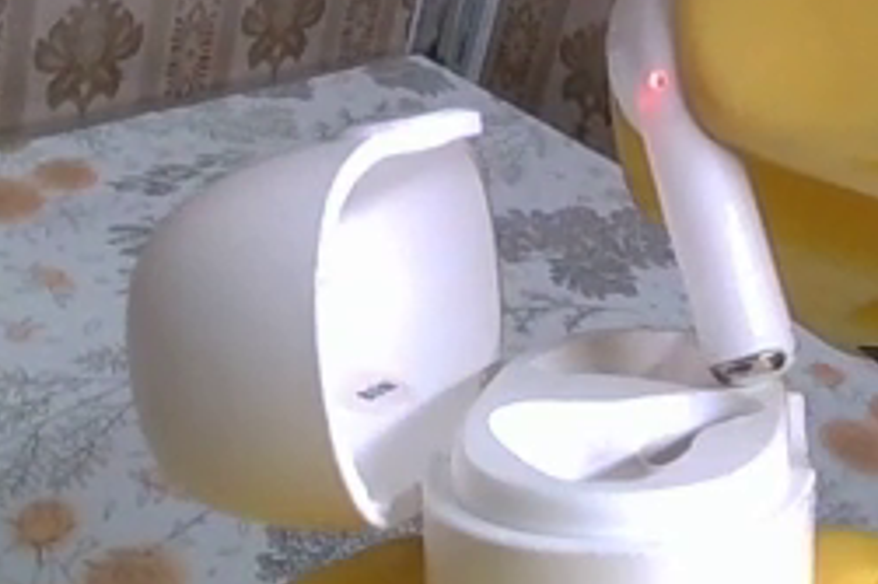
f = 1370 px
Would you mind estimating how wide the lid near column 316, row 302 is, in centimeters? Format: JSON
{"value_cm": 2.0}
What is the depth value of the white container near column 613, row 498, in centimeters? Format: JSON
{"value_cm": 6.5}
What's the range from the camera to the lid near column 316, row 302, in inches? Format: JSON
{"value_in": 2.6}
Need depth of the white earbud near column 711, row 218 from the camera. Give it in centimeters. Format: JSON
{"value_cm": 8.5}
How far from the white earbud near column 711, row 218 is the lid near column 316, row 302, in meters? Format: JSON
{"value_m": 0.029}
